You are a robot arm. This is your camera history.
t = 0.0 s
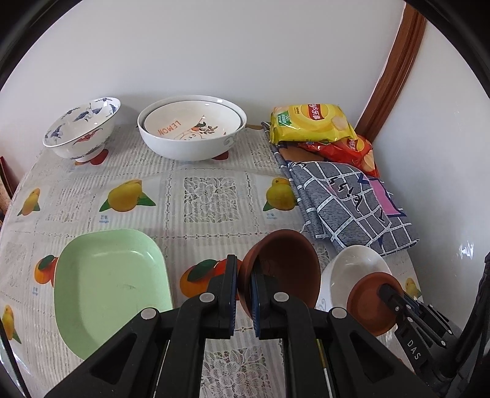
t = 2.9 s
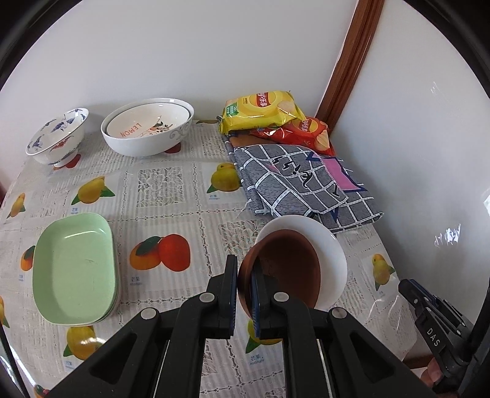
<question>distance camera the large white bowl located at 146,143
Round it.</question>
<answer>Looks like 27 centimetres.</answer>
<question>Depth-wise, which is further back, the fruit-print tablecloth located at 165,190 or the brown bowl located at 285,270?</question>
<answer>The fruit-print tablecloth is the farther one.</answer>
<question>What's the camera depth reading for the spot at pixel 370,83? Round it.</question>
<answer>Somewhere near 35 centimetres.</answer>
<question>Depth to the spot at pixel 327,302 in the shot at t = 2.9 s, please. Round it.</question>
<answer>Approximately 18 centimetres.</answer>
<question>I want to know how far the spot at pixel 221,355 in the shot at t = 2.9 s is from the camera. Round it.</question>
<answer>17 centimetres or so.</answer>
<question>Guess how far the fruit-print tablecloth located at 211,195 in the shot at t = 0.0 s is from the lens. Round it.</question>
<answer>Its depth is about 28 centimetres.</answer>
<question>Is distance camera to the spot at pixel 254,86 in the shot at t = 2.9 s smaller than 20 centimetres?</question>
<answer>No.</answer>
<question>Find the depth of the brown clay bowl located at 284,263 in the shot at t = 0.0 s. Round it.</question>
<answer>I'd estimate 14 centimetres.</answer>
